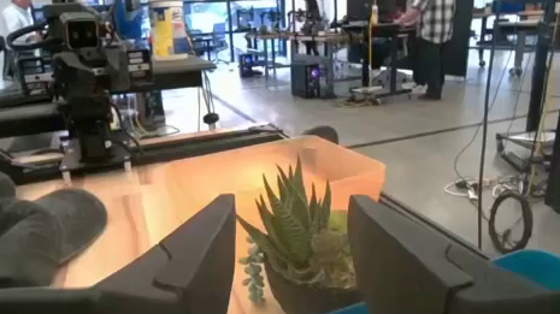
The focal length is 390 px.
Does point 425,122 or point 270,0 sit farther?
point 270,0

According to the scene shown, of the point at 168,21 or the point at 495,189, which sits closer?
the point at 168,21

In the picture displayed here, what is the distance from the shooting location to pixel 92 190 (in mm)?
633

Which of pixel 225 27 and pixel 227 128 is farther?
pixel 225 27

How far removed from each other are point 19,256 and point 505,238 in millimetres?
2011

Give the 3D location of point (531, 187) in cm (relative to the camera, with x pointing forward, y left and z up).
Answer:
(230.5, -143.4, -17.0)

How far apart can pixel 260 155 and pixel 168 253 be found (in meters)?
0.56

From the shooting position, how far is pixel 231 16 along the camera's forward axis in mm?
5189

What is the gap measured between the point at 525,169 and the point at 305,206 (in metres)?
2.74

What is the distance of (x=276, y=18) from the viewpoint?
17.286 ft

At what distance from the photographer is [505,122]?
141.65 inches

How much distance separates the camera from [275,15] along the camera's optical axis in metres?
5.27

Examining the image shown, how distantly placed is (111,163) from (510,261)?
0.64 metres

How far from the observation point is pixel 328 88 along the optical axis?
478.1 centimetres

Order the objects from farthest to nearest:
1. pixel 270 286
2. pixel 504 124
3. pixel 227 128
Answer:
1. pixel 504 124
2. pixel 227 128
3. pixel 270 286

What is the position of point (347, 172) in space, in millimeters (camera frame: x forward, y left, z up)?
(553, -93, -22)

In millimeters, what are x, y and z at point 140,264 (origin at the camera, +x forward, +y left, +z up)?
(65, 24, -18)

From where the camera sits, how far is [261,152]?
625 mm

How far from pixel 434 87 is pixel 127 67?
429.6cm

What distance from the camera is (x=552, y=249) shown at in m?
1.82

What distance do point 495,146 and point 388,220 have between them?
345.8cm

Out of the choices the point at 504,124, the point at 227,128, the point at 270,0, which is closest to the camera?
the point at 227,128

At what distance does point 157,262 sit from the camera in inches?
2.56
